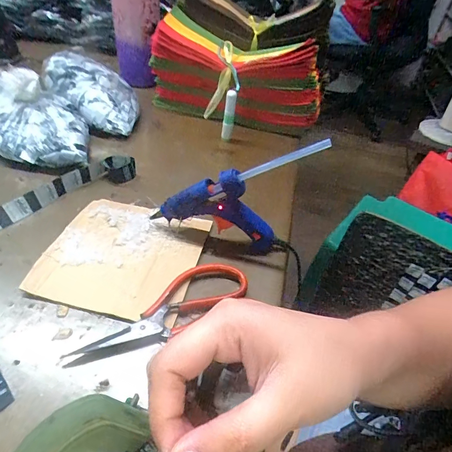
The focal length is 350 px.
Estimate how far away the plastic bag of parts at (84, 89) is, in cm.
57.4
